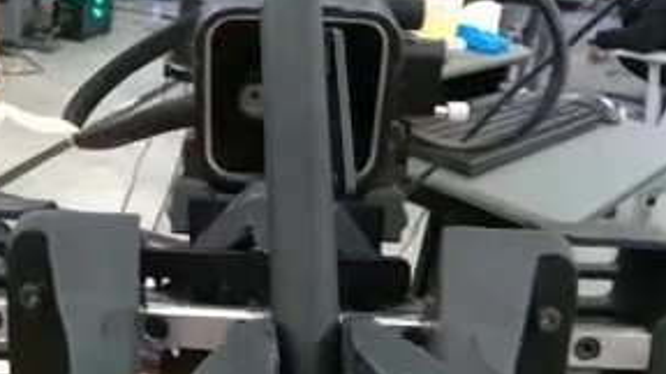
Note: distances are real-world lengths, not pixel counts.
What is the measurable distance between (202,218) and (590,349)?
0.326 ft

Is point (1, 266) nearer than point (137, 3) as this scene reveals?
Yes

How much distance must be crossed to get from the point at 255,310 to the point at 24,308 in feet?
0.17

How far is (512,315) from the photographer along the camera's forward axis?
0.536 ft

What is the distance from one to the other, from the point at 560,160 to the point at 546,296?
3.656ft

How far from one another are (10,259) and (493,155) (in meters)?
1.02

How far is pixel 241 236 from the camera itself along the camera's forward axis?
0.619 feet

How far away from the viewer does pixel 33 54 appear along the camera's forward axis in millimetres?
4464

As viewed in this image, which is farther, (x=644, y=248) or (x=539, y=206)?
(x=539, y=206)

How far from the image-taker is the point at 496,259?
166 millimetres

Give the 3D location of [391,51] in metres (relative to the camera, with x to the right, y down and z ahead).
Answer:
(0.013, -0.032, 0.184)

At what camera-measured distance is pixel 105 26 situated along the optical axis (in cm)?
505.5

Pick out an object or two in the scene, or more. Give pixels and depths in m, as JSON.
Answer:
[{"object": "black pen", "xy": [301, 204], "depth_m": 0.109}]

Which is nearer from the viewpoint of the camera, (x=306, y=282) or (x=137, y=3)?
(x=306, y=282)

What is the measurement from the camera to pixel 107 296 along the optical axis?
15.3cm

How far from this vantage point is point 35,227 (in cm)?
15.6

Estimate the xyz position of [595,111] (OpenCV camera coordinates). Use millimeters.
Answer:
(478, -138, 1466)

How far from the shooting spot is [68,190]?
9.523 ft
